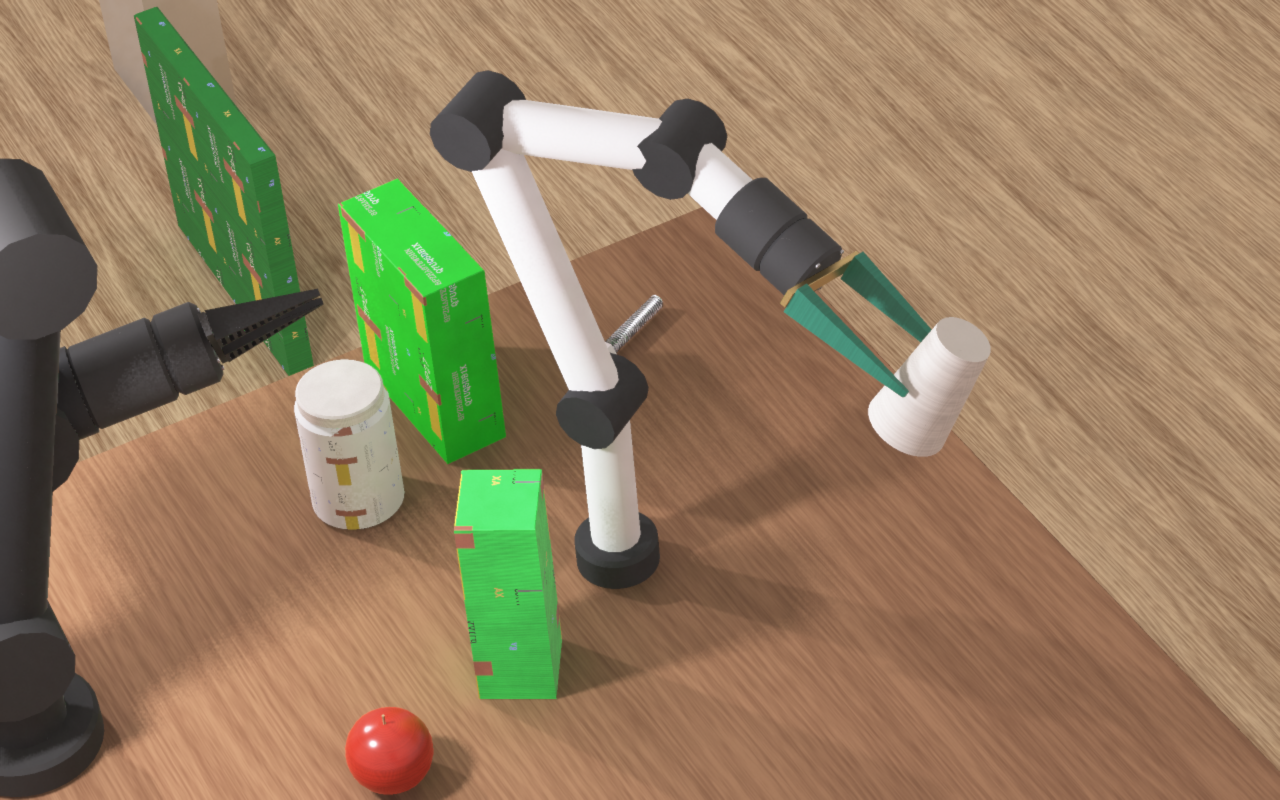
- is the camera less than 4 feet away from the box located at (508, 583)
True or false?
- false
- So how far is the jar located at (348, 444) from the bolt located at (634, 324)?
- 1.2 feet
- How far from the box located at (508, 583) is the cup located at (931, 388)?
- 1.4 feet
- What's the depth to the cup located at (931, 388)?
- 8.3 feet
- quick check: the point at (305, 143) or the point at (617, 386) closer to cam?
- the point at (617, 386)
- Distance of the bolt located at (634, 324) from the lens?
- 10.2 feet
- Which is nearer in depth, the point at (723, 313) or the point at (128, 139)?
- the point at (723, 313)
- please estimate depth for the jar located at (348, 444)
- 9.4 feet
